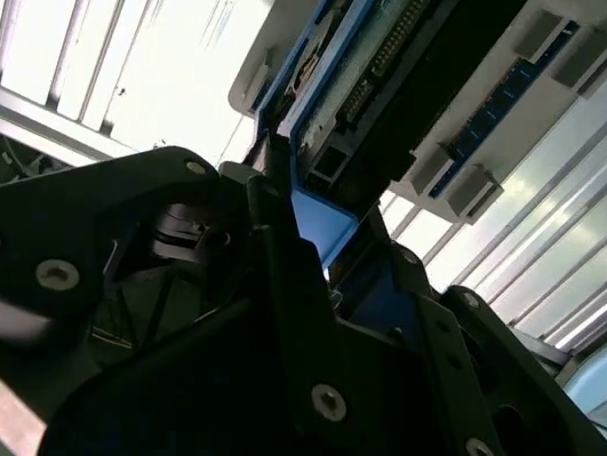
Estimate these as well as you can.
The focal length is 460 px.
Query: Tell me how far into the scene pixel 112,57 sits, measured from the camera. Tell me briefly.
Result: Approximately 0.293 metres.
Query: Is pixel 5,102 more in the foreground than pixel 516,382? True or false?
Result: False
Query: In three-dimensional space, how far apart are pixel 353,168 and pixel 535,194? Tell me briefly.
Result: Estimated: 0.299 metres.
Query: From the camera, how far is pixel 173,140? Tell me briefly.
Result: Estimated at 0.327 metres.
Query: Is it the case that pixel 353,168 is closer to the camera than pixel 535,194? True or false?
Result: True
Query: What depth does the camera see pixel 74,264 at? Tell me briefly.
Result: It's 0.067 metres away.
